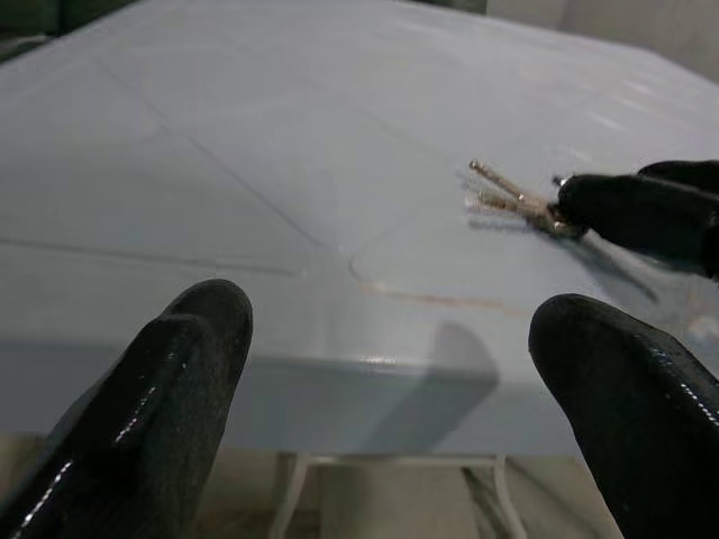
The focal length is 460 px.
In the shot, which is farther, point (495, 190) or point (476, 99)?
point (476, 99)

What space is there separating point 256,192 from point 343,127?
3.81 inches

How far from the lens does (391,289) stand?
0.154 metres

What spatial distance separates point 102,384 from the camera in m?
0.062

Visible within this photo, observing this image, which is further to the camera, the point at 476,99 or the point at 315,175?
the point at 476,99

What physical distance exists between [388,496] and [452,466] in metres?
0.142

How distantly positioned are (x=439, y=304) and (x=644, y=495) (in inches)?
3.53

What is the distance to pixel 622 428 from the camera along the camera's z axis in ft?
0.237

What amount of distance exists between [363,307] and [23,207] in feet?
0.392

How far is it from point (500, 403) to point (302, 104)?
22.0cm

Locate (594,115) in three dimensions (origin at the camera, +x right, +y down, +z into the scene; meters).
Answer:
(0.206, -0.140, 0.407)

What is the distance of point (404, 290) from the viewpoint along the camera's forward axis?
15.5 centimetres

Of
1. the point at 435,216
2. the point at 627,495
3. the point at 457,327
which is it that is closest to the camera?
the point at 627,495

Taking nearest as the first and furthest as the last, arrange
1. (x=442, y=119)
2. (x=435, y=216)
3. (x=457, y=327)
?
(x=457, y=327)
(x=435, y=216)
(x=442, y=119)

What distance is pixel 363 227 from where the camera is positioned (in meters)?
0.182

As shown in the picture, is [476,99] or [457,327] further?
[476,99]

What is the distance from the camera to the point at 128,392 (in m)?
0.061

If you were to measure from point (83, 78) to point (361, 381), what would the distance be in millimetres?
243

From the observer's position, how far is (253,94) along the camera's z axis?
28.0cm

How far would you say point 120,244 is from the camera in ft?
0.478

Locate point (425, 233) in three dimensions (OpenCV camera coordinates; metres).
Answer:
(0.024, -0.015, 0.187)

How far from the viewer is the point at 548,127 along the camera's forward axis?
349mm

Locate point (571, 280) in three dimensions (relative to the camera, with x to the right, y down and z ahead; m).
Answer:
(0.081, 0.004, 0.180)
